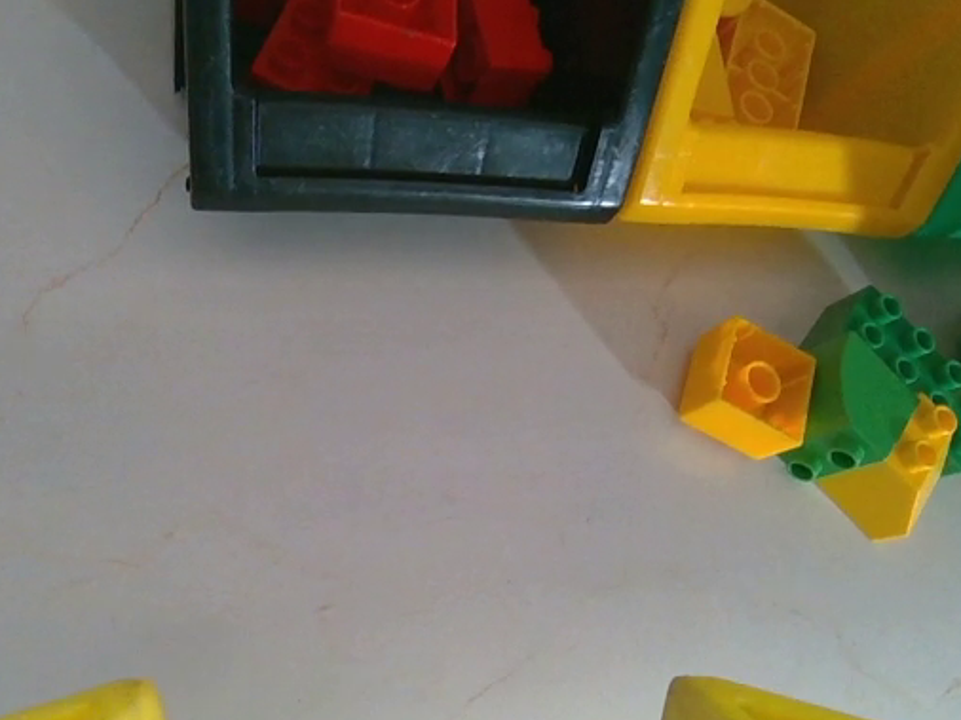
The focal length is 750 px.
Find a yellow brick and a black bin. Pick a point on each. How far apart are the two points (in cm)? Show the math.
Yellow brick: pixel (899, 483), depth ≈ 22.6 cm
Black bin: pixel (401, 154), depth ≈ 19.0 cm
Gap across the image ≈ 17.5 cm
Depth gap = 22.6 - 19.0 = 3.6 cm
Total distance = sqrt(gap across the image^2 + depth gap^2) = sqrt(17.5^2 + 3.6^2) = 17.9 cm
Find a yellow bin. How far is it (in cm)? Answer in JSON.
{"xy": [781, 166], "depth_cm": 22.5}
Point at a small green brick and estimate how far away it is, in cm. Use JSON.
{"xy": [861, 365], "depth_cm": 22.7}
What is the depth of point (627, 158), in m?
0.204
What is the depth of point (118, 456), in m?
0.185
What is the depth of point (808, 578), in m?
0.238
